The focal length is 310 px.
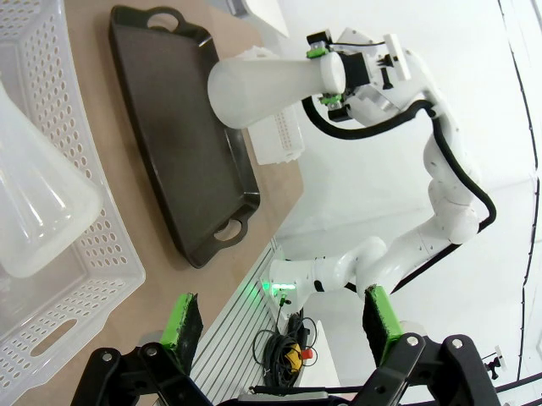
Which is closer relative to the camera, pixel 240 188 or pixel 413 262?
pixel 240 188

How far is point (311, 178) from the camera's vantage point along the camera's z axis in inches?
69.59

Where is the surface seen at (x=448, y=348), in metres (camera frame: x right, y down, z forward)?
(0.062, 0.050, 0.087)

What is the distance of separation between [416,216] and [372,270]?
38.29 inches

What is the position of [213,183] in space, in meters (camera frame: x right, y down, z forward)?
(-0.101, -0.043, 0.536)

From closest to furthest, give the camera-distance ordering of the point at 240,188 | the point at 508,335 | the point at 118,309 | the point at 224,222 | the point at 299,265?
the point at 118,309 < the point at 224,222 < the point at 240,188 < the point at 299,265 < the point at 508,335

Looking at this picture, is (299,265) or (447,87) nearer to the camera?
(299,265)

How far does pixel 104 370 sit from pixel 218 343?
2.302 feet

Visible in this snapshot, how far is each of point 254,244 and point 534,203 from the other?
1.72m

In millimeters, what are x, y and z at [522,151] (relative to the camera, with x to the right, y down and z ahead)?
(1399, -308, 1277)

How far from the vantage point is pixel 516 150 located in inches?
50.85

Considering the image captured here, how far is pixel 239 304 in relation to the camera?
0.84 meters

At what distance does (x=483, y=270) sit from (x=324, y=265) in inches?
50.29

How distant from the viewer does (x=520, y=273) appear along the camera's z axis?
1456 mm

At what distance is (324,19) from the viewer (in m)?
1.42

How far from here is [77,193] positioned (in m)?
0.19

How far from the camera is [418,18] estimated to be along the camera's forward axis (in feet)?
4.11

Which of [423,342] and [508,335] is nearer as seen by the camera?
[423,342]

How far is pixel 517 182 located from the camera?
4.402 feet

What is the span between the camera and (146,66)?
0.40 m

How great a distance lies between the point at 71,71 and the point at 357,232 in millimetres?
1760

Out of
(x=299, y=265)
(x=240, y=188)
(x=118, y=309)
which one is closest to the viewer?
(x=118, y=309)

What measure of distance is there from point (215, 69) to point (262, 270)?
73.6 cm
